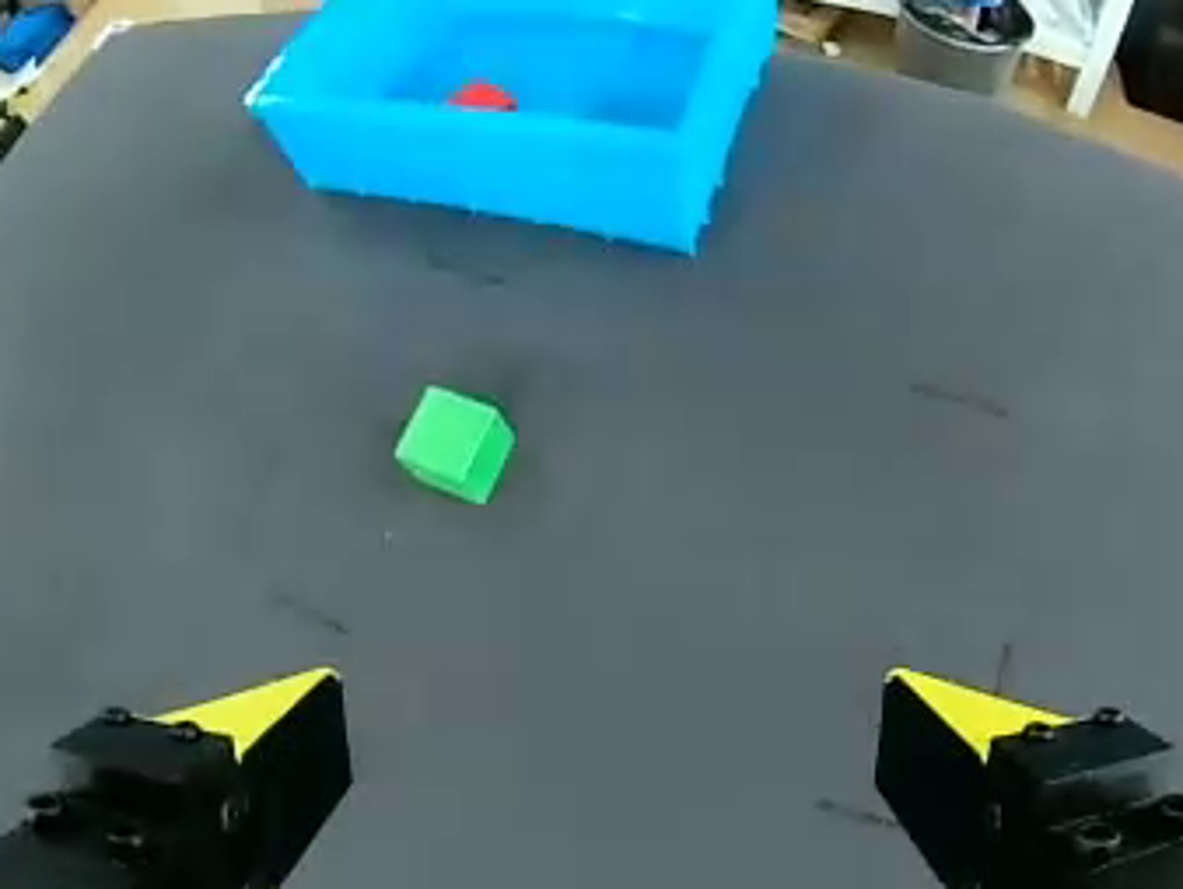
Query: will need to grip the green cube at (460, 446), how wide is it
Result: About 39 millimetres
